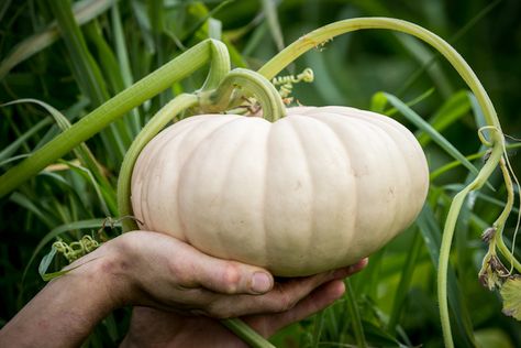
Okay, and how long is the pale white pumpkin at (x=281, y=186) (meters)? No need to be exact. 0.21 meters.
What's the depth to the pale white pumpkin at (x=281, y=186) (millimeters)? Depth: 852 millimeters.
